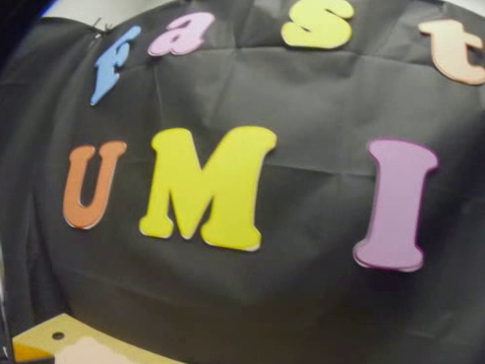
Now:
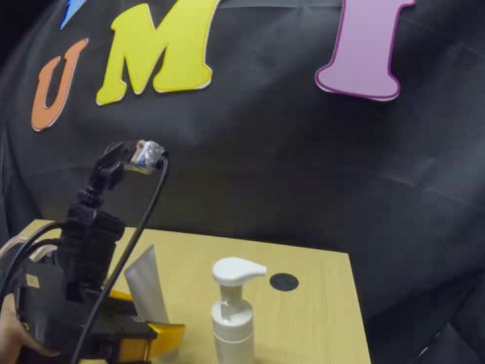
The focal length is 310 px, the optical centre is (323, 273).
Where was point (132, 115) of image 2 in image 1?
[179, 257]
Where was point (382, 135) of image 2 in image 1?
[407, 296]
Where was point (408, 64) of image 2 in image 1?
[431, 229]
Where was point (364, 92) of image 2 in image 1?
[394, 265]
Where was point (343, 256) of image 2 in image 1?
out of view
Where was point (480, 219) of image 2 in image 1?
out of view
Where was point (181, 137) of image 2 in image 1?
[230, 293]
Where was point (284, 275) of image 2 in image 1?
out of view
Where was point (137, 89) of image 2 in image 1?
[184, 232]
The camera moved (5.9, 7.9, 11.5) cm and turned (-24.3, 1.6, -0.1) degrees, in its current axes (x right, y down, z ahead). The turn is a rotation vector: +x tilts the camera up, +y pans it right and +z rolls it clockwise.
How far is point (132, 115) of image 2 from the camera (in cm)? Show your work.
Match in image 1: (179, 257)
Lens distortion: too large to triangulate
Depth by eye ~ 49.6 cm
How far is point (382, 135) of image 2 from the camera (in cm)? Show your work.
Match in image 1: (407, 296)
Lens distortion: too large to triangulate
Depth by eye ~ 54.9 cm
